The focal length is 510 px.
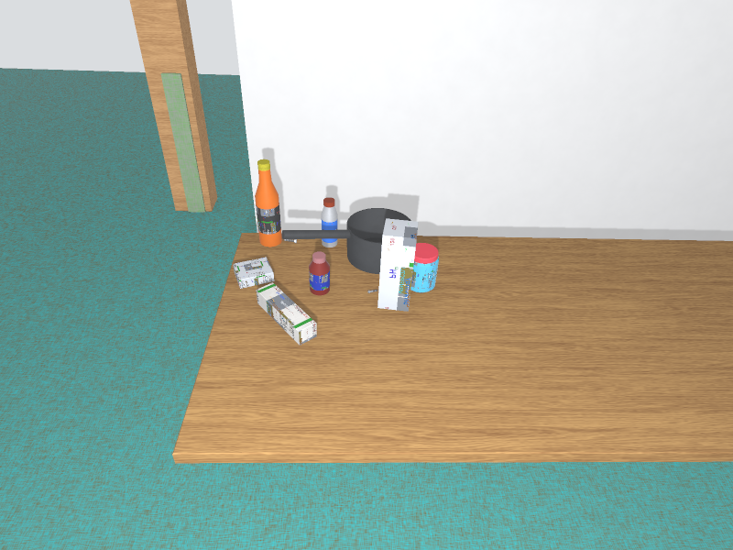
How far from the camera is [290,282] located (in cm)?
124.0

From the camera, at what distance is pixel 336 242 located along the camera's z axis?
137.2cm

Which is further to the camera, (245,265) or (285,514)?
(285,514)

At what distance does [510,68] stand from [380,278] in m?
0.750

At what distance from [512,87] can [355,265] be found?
0.693 m

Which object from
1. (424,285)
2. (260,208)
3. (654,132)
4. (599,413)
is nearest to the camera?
(599,413)

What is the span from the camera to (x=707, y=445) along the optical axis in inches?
35.84

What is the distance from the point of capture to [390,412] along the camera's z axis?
3.097 ft

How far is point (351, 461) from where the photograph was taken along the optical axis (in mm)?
887

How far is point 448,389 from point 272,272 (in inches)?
19.92

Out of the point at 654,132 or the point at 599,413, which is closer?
the point at 599,413

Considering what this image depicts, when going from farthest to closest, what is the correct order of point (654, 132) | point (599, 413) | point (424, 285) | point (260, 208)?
point (654, 132)
point (260, 208)
point (424, 285)
point (599, 413)

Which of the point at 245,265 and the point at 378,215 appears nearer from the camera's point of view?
the point at 245,265

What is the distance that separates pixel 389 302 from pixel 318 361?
0.227 meters

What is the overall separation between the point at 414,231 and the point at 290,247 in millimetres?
421

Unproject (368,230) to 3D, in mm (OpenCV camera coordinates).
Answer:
(6, -122, 1388)

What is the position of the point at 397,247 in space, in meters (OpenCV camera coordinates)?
(0.065, -0.059, 1.067)

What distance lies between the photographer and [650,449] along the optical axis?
0.900m

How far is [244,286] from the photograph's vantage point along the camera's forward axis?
1214 millimetres

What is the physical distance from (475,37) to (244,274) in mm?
879

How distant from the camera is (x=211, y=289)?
2.475 m

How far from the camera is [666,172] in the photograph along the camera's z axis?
1.623m

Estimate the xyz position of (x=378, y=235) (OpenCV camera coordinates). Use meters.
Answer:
(0.034, -0.110, 1.402)
